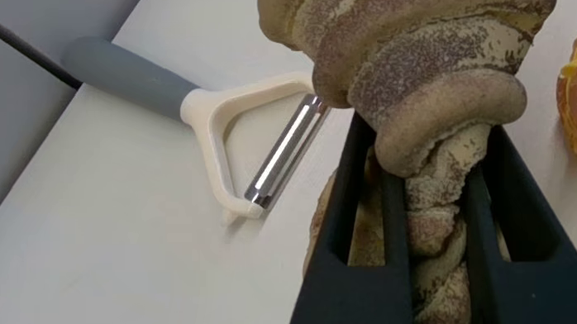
depth of the spot at pixel (448, 252)
(1) 46 millimetres (2) 85 millimetres
(2) 85 millimetres
Depth reading at the spot at pixel (358, 322)?
(1) 31 millimetres (2) 69 millimetres (3) 334 millimetres (4) 152 millimetres
(2) 69 millimetres
Checking: how far is the spot at pixel (141, 192) from the peeler located at (237, 122)?
(1) 78 millimetres (2) 54 millimetres
(2) 54 millimetres
Which has the lower depth value, the spot at pixel (413, 53) or the peeler located at (237, 122)?
(1) the peeler located at (237, 122) (2) the spot at pixel (413, 53)
(2) the spot at pixel (413, 53)
